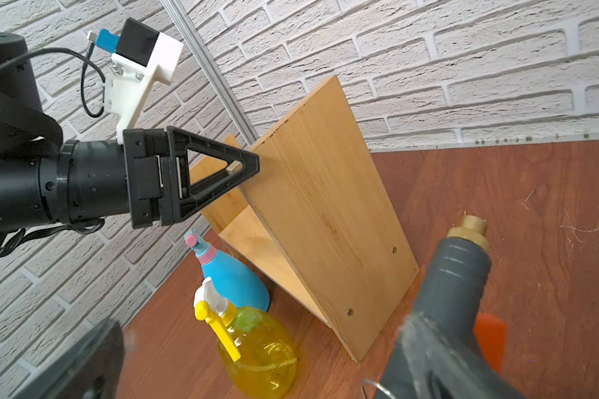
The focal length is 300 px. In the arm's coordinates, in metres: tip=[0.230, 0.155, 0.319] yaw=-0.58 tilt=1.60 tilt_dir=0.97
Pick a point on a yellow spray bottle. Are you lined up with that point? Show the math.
Yellow spray bottle: pixel (257, 348)
Going straight down, the gripper lands: below the image
Offset right in the image ≈ -0.147 m
Offset up in the image ≈ 0.192 m
Image right, in the arm's axes = (cos(yaw), sin(yaw)) = (cos(-0.58), sin(-0.58)) = (0.836, -0.548)
Image up, in the arm's axes = (-sin(yaw), cos(yaw)) = (0.548, 0.836)
Move = offset right · image right + offset up · image up = -0.147 · (0.836, -0.548) + 0.192 · (0.548, 0.836) = (-0.018, 0.241) m
Target = tip + move = (0.230, 0.155) + (-0.018, 0.241) = (0.212, 0.396) m
Distance to move = √((-0.018)² + 0.241²) = 0.242 m
Lined up (within 0.02 m)? 0.242 ≥ 0.02, so no
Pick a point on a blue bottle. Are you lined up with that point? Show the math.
Blue bottle: pixel (239, 285)
Going straight down, the gripper lands: below the image
Offset right in the image ≈ -0.184 m
Offset up in the image ≈ 0.308 m
Image right, in the arm's axes = (cos(yaw), sin(yaw)) = (cos(-0.58), sin(-0.58)) = (0.836, -0.548)
Image up, in the arm's axes = (-sin(yaw), cos(yaw)) = (0.548, 0.836)
Move = offset right · image right + offset up · image up = -0.184 · (0.836, -0.548) + 0.308 · (0.548, 0.836) = (0.015, 0.358) m
Target = tip + move = (0.230, 0.155) + (0.015, 0.358) = (0.245, 0.513) m
Distance to move = √(0.015² + 0.358²) = 0.358 m
Lined up (within 0.02 m)? 0.358 ≥ 0.02, so no
